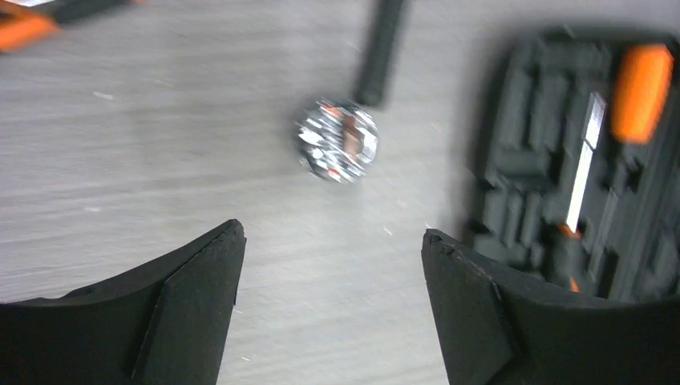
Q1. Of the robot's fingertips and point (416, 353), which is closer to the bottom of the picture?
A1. Point (416, 353).

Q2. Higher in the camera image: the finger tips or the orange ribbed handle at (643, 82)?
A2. The orange ribbed handle at (643, 82).

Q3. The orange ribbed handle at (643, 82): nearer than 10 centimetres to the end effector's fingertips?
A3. Nope.

